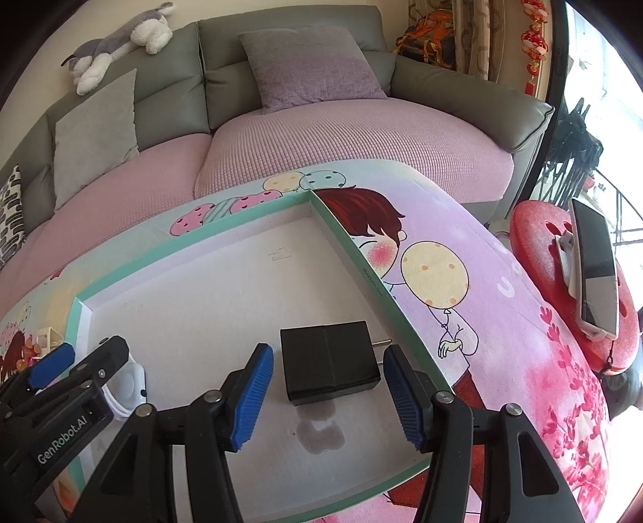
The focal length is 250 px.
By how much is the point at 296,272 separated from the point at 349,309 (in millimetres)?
55

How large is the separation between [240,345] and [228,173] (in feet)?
1.082

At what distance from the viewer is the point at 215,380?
150 mm

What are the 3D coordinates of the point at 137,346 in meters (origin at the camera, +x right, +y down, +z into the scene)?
(-0.163, 0.054, 0.164)

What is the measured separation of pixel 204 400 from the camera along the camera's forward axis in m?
0.072

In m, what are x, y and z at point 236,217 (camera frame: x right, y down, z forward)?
(-0.082, -0.061, 0.211)

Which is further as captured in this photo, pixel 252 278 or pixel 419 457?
pixel 252 278

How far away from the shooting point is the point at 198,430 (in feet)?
0.191

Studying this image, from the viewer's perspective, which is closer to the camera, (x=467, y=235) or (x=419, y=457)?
(x=419, y=457)

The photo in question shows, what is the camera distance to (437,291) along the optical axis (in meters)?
0.177

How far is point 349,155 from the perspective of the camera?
381mm

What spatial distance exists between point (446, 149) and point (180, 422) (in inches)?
23.03

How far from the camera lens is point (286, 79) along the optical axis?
523 millimetres

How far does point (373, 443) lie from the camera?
0.405ft

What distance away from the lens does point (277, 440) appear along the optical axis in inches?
4.99

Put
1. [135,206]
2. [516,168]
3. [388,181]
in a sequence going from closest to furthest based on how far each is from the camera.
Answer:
[388,181]
[135,206]
[516,168]

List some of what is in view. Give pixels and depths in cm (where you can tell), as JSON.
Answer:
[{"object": "black plug adapter", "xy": [329, 368], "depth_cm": 12.5}, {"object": "phone", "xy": [590, 274]}]

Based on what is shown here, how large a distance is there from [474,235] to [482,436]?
0.211 metres
